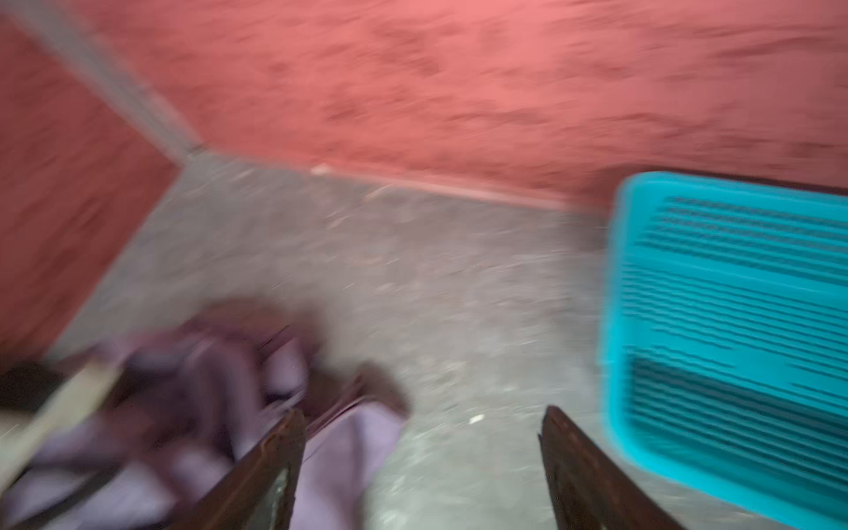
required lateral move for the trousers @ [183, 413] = Left
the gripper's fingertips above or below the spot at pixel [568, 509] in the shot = Above
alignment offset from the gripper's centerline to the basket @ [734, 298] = Right 14.4 inches, then down 4.1 inches
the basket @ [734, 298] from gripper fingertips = 17.3 inches
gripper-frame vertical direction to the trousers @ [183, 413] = Down
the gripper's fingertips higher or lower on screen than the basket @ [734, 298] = Lower
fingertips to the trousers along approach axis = 6.3 inches
